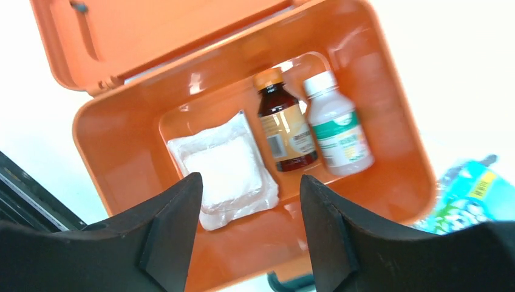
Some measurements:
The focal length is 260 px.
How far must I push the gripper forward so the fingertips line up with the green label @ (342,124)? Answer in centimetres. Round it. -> about 9 cm
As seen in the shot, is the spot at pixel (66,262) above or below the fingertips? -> below
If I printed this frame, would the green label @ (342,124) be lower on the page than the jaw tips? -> no
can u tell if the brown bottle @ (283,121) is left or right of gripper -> right
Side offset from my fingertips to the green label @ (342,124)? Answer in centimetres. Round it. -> 8 cm right
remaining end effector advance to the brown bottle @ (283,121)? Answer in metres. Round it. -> about 0.09 m
